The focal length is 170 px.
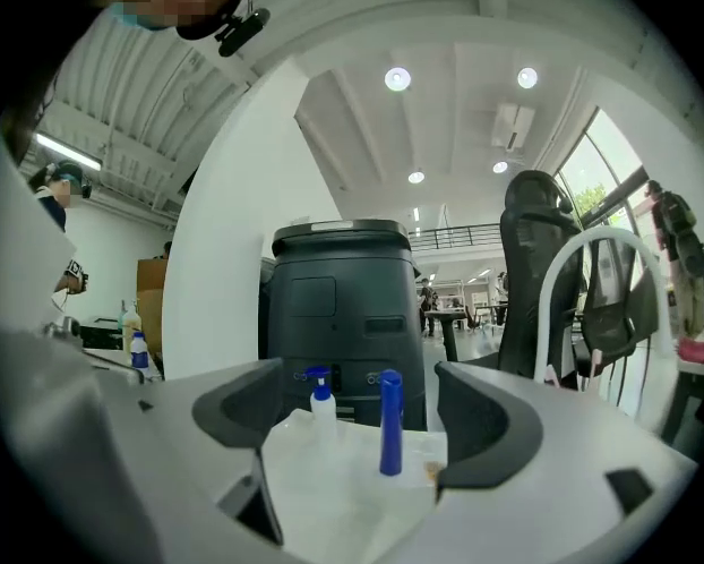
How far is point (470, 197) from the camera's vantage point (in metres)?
5.032

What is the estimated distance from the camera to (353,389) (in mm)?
475

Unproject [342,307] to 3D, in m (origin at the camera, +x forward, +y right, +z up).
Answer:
(0.523, -0.030, -0.079)

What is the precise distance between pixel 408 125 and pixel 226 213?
5188 millimetres

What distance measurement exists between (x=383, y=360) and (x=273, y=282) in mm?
473

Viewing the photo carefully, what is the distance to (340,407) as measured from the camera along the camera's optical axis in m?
0.465

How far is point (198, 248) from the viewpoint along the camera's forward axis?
0.345 meters

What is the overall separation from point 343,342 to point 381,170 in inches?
239.61

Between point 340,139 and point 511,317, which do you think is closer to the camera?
point 511,317

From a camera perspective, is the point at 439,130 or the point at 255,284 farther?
the point at 439,130

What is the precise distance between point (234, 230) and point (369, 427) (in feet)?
2.038

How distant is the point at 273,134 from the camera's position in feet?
1.846

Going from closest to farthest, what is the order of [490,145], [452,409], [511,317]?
[452,409]
[511,317]
[490,145]

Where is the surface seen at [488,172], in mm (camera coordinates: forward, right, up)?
(4064, 4442, 3560)

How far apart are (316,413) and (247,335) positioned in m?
0.340

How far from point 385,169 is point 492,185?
3.734 metres

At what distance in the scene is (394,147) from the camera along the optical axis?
4219 mm

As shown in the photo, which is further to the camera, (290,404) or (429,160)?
(429,160)

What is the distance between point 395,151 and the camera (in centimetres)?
431.6

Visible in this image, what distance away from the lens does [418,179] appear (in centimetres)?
491.4

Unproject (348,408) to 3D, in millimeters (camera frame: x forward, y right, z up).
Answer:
(461, -14, -391)

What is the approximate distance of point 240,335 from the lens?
446 millimetres

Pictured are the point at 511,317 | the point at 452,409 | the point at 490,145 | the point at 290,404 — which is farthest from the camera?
the point at 490,145
